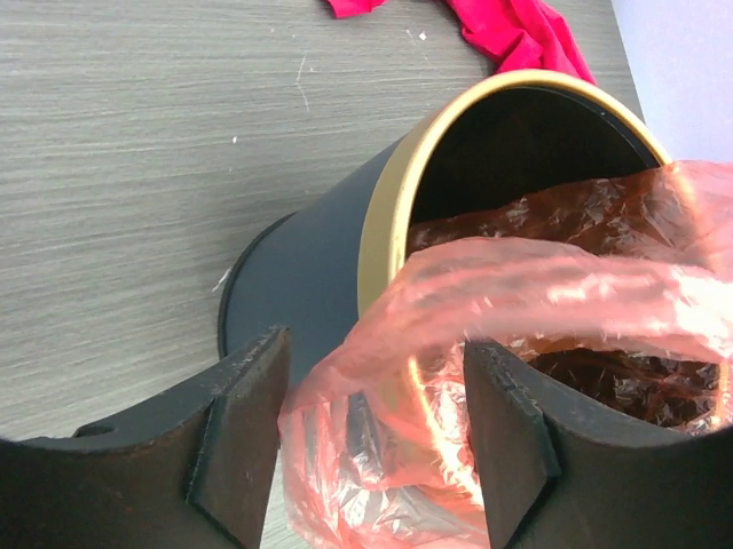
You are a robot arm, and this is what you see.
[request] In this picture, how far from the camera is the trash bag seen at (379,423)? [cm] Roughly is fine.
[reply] 17 cm.
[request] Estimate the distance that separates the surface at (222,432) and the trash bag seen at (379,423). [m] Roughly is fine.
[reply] 0.10 m.
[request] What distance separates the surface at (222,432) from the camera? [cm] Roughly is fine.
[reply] 9 cm.
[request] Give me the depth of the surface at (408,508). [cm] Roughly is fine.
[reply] 19 cm.
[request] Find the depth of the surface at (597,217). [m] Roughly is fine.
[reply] 0.28 m.
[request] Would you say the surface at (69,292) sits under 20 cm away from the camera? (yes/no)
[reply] No.
